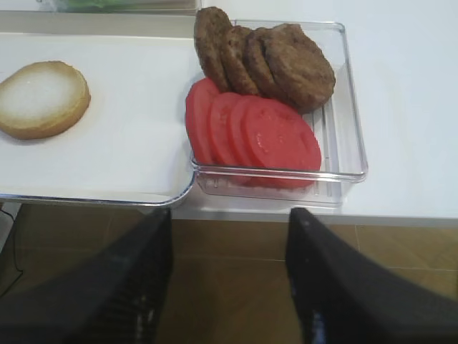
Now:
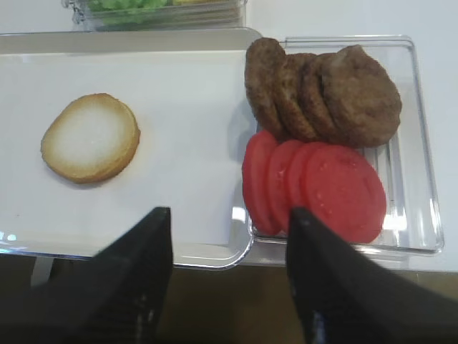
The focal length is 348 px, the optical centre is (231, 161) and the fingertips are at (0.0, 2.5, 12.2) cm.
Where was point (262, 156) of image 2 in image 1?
[205, 99]
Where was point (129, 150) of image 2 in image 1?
[77, 108]
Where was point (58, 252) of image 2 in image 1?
out of view
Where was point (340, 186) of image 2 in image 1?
[279, 134]
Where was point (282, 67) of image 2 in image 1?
[229, 31]
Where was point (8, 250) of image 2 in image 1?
out of view
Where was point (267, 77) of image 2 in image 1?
[215, 37]
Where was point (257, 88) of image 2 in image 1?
[204, 39]
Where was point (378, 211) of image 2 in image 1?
[313, 162]
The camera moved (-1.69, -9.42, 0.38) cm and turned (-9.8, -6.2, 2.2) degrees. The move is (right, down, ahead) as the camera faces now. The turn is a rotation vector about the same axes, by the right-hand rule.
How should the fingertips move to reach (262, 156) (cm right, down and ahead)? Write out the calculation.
Match in image 1: (205, 99)
Lens distortion: small
Without the rotation = (205, 99) rotated by (9.8, 6.2, -2.2) degrees = (239, 36)
Disparity in y = 36 - 156 = -120 px
Pixels from centre = 36 - 161 = -125 px
Depth = (focal length × move down - pixels from centre × move ahead) / disparity = (348 × (-9.42) - (-125) × 0.38) / (-120) = (-3278.16 - (-47.5)) / (-120) = -3230.66 / (-120) = 26.9 cm
Right of the camera = (x - centre x) × depth / focal length = (262 - 231) × 26.9 / 348 = 2.4 cm
Down from the camera = (y - centre y) × depth / focal length = (156 - 161) × 26.9 / 348 = -0.4 cm
Offset = (right, down, depth) - fingertips = (2.4, -0.4, 26.9) - (0.0, 2.5, 12.2) = (2.4, -2.9, 14.7) cm
Would the fingertips close on that exact spot? no
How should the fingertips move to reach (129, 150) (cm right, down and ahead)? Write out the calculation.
Match in image 1: (77, 108)
Lens distortion: small
Without the rotation = (77, 108) rotated by (9.8, 6.2, -2.2) degrees = (112, 54)
Disparity in y = 54 - 150 = -96 px
Pixels from centre = 54 - 161 = -107 px
Depth = (focal length × move down - pixels from centre × move ahead) / disparity = (348 × (-9.42) - (-107) × 0.38) / (-96) = (-3278.16 - (-40.66)) / (-96) = -3237.5 / (-96) = 33.7 cm
Right of the camera = (x - centre x) × depth / focal length = (129 - 231) × 33.7 / 348 = -9.9 cm
Down from the camera = (y - centre y) × depth / focal length = (150 - 161) × 33.7 / 348 = -1.1 cm
Offset = (right, down, depth) - fingertips = (-9.9, -1.1, 33.7) - (0.0, 2.5, 12.2) = (-9.9, -3.6, 21.5) cm
Would the fingertips close on that exact spot? no
